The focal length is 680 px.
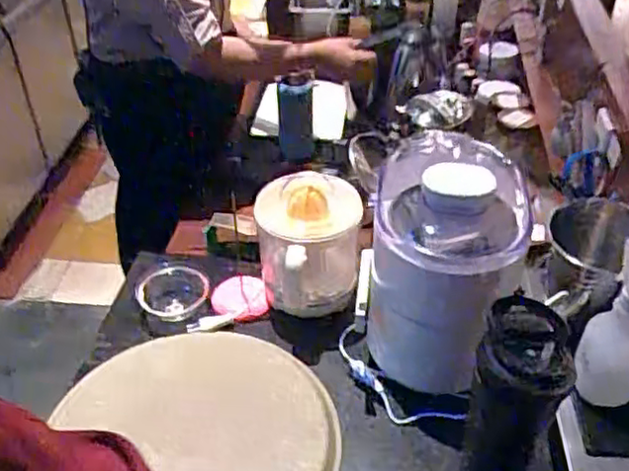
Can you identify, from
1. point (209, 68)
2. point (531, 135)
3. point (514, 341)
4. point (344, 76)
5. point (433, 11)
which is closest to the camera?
point (514, 341)

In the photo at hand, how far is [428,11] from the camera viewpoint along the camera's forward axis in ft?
6.972

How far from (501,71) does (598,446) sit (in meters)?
1.212

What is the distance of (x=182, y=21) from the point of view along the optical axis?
47.34 inches

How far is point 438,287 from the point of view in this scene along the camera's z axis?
2.528ft

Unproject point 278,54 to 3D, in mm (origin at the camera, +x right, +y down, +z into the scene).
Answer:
(-74, -368, 1376)

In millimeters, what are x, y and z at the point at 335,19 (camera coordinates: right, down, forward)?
(61, -625, 1955)

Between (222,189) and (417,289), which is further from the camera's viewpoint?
(222,189)

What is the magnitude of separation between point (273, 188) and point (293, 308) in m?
0.169

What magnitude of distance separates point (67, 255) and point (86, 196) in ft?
0.705

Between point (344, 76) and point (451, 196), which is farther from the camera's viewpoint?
point (344, 76)

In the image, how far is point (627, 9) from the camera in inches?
83.35

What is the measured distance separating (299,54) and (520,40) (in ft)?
1.989

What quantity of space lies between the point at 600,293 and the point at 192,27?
806mm

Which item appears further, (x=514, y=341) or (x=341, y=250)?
(x=341, y=250)

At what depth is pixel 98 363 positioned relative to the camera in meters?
0.901

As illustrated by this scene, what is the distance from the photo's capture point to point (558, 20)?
158.7cm

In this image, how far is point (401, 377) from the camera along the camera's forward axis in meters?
0.861

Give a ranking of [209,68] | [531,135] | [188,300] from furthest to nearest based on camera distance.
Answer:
1. [209,68]
2. [531,135]
3. [188,300]

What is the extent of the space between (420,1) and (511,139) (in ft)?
2.817

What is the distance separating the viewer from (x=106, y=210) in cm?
228.4

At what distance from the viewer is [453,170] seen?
28.71 inches

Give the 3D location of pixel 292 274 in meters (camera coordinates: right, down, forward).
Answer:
(-0.030, 0.053, 0.911)
